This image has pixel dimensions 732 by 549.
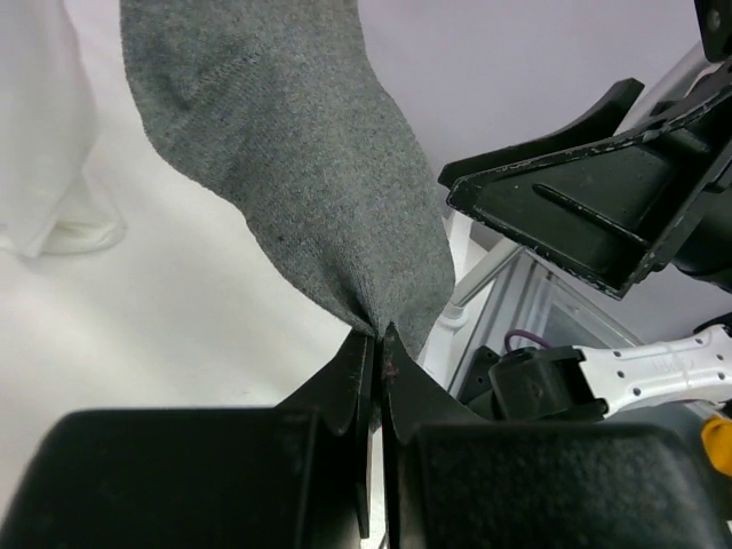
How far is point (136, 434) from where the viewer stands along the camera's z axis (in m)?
0.034

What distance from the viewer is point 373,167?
140 millimetres

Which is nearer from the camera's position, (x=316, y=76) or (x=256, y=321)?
(x=316, y=76)

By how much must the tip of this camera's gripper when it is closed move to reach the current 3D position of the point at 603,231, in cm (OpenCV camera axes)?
(9.4, -3.7, 3.2)

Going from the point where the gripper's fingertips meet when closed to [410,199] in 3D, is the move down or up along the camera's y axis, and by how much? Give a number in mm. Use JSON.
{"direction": "up", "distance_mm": 44}

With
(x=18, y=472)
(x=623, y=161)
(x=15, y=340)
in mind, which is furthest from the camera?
(x=15, y=340)

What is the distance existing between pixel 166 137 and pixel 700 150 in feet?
0.603

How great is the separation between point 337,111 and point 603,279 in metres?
0.125

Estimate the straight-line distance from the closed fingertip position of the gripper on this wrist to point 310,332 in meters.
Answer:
0.320

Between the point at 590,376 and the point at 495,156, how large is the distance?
8.74 inches

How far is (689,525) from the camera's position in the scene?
0.095 ft

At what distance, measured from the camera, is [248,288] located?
0.456m

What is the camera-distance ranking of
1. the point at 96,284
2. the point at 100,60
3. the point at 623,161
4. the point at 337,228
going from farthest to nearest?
the point at 100,60 > the point at 96,284 > the point at 623,161 > the point at 337,228

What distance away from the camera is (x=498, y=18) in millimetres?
512

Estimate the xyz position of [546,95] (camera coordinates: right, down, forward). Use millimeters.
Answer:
(211, -218, 538)

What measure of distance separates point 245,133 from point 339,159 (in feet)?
0.093

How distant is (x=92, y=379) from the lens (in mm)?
353

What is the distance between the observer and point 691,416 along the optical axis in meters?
0.649

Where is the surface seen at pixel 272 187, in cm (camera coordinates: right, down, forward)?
(-2.9, -2.6, 12.9)

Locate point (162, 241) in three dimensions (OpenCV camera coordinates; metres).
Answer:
(-0.208, -0.033, 0.442)

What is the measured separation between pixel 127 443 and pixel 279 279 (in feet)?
1.480

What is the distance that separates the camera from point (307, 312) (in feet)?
1.546

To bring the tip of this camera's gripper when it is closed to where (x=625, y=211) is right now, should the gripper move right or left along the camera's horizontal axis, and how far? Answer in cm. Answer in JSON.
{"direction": "right", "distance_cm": 10.0}

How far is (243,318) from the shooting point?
0.436 meters

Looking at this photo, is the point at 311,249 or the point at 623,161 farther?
the point at 623,161

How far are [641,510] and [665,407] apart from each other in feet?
2.456
